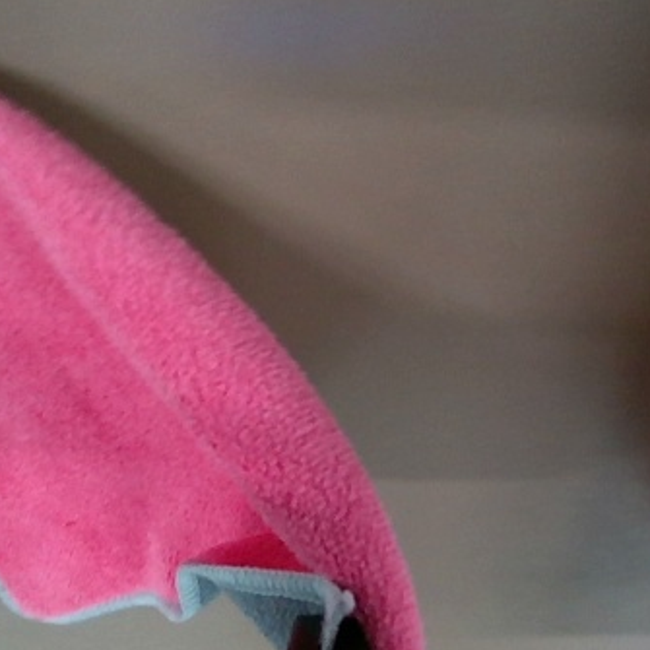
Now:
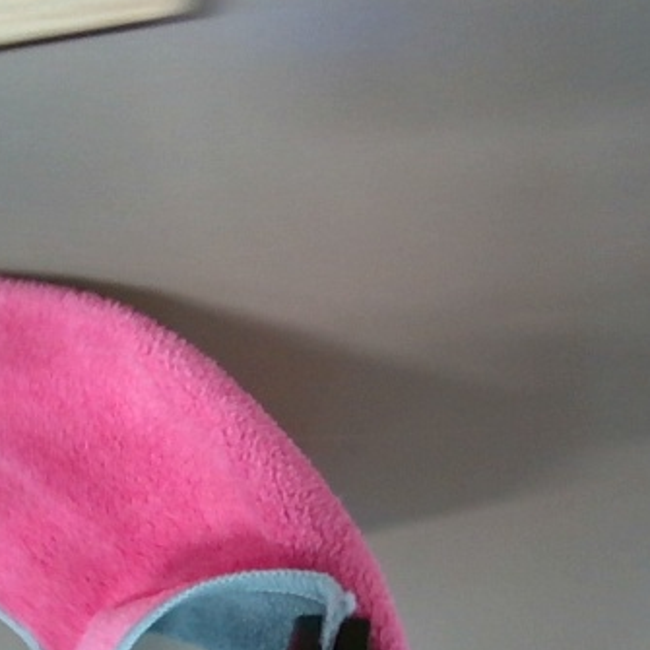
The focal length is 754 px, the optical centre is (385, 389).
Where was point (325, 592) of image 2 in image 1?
moved
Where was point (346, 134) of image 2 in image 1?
out of view
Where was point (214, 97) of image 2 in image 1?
out of view
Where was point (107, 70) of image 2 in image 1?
out of view
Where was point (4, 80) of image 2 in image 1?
out of view
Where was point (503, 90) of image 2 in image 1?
out of view
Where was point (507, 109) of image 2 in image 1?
out of view
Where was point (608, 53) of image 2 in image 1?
out of view
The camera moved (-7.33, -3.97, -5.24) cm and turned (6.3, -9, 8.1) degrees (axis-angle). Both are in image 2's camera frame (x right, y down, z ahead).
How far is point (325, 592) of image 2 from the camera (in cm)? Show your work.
Same point in image 1: it moved, so can't triangulate
Depth by eye ≈ 16.7 cm
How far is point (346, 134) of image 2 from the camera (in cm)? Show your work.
Same point in image 1: out of view, so can't triangulate
Depth by eye ≈ 20.9 cm
